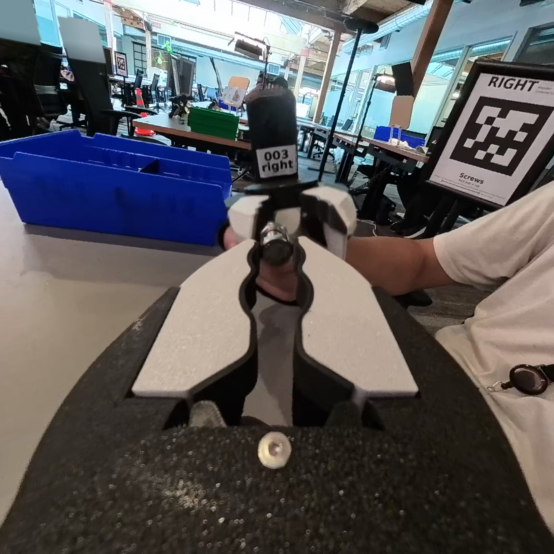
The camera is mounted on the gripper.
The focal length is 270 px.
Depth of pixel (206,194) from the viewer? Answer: Around 14.8 inches.
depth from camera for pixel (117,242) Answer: Depth: 15.3 inches.
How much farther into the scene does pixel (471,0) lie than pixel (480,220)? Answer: 136.8 inches farther.
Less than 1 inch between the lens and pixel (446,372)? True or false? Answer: false
